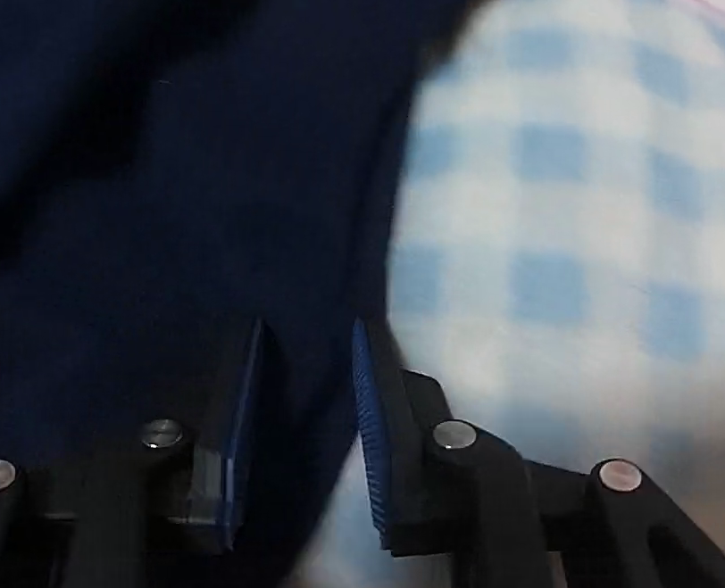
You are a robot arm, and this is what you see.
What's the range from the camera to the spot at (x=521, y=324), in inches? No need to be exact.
4 in
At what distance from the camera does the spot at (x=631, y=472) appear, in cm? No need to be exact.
7 cm
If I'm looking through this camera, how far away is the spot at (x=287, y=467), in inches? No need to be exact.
4 in
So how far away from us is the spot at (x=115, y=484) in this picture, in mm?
68 mm
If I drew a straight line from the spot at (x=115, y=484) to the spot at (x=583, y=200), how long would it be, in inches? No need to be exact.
4 in
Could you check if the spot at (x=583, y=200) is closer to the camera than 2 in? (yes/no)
no
